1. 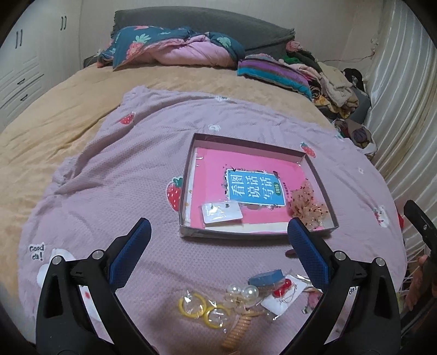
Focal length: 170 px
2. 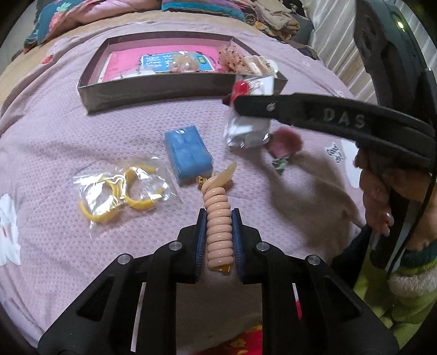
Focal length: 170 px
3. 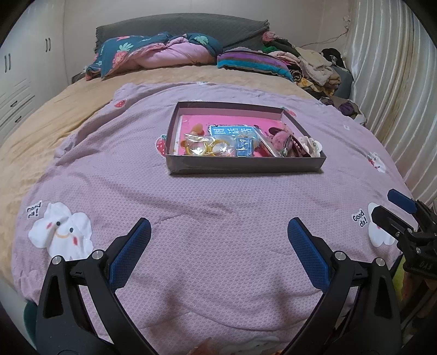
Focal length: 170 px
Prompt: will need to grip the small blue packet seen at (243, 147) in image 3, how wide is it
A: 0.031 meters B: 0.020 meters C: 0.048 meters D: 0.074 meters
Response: A

